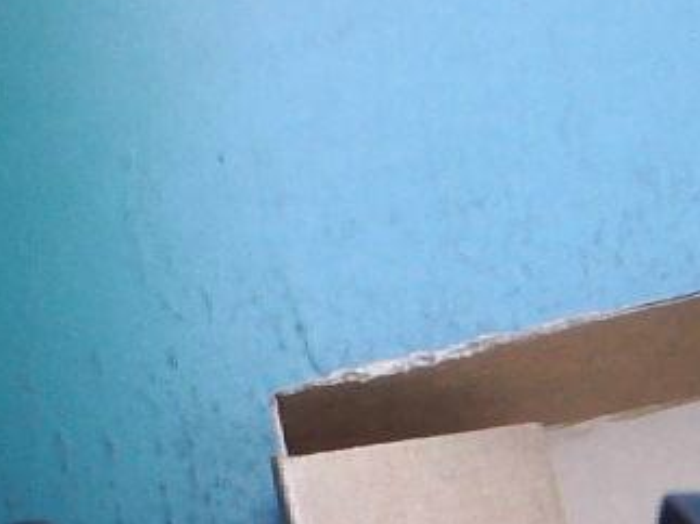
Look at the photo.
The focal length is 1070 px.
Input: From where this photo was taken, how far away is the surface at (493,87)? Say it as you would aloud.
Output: four hundred twenty-five millimetres
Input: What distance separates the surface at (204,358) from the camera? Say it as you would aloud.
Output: three hundred eighty-seven millimetres
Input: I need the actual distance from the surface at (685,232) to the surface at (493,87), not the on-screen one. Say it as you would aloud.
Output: ninety-three millimetres
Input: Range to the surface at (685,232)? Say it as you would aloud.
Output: four hundred eleven millimetres
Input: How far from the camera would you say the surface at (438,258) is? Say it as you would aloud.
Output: four hundred three millimetres
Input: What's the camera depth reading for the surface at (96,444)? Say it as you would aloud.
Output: three hundred seventy-six millimetres
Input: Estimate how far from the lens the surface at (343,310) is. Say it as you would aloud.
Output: three hundred ninety-five millimetres
